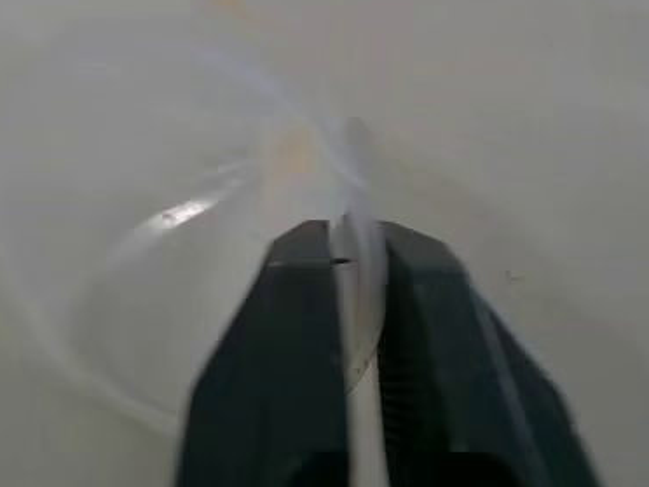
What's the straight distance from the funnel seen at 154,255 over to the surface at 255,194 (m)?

0.022 m

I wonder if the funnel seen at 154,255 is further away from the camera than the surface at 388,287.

yes

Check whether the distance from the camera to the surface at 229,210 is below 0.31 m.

yes

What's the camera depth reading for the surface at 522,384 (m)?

0.067 m

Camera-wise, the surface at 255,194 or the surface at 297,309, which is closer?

the surface at 297,309

